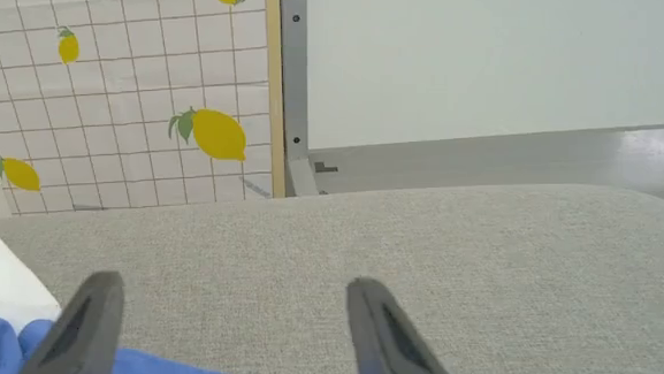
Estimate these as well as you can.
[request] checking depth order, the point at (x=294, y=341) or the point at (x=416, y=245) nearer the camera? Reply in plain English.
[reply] Between the point at (x=416, y=245) and the point at (x=294, y=341), the nearer to the camera turns out to be the point at (x=294, y=341).
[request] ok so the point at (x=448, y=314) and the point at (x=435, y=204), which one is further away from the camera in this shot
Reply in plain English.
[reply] Of the point at (x=448, y=314) and the point at (x=435, y=204), the camera is farther from the point at (x=435, y=204).
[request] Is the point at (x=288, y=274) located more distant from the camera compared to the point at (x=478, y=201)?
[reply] No.
